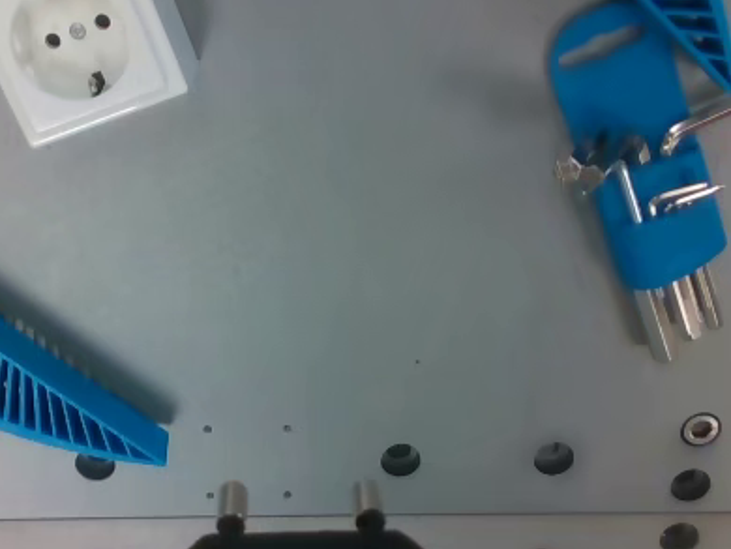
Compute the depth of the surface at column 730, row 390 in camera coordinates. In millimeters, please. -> Approx. 524 mm.
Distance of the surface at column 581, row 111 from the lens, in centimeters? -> Approx. 45.6 cm.
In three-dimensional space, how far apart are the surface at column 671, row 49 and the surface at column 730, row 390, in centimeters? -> Approx. 16.3 cm.
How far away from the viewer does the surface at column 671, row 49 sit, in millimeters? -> Approx. 451 mm.
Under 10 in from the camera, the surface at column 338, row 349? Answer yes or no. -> No.
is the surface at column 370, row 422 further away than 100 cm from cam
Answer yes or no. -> No.
